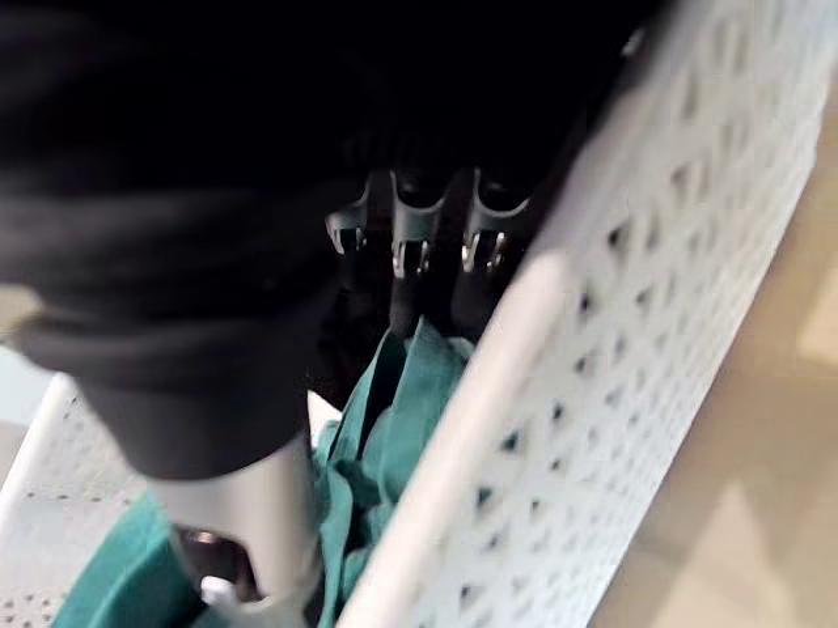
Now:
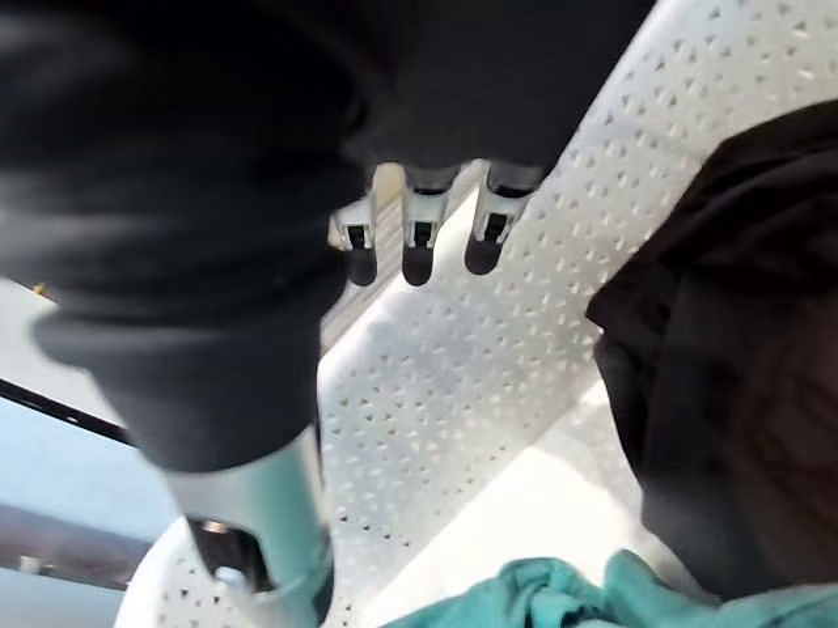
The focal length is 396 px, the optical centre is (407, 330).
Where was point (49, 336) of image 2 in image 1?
on the gripper
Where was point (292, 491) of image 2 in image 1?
on the gripper
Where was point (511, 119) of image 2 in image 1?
on the gripper
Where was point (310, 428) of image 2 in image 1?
on the gripper
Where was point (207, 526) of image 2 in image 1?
on the gripper
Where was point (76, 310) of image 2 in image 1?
on the gripper
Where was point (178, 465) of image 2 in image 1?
on the gripper
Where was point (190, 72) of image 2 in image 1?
on the gripper
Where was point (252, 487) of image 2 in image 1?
on the gripper
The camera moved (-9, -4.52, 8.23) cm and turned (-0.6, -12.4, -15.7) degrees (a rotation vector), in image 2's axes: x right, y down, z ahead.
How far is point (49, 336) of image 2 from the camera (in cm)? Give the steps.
In image 1: it moves with the camera, so can't triangulate
Depth ≈ 4.8 cm
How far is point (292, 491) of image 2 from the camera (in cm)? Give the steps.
In image 1: it moves with the camera, so can't triangulate
Depth ≈ 6.5 cm
